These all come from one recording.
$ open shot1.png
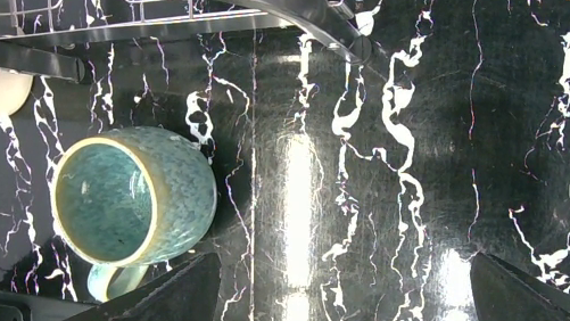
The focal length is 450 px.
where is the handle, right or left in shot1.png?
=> Left
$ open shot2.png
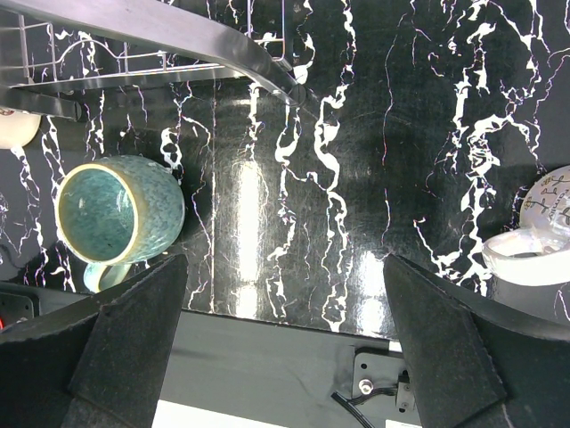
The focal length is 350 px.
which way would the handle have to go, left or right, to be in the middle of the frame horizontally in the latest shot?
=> Right
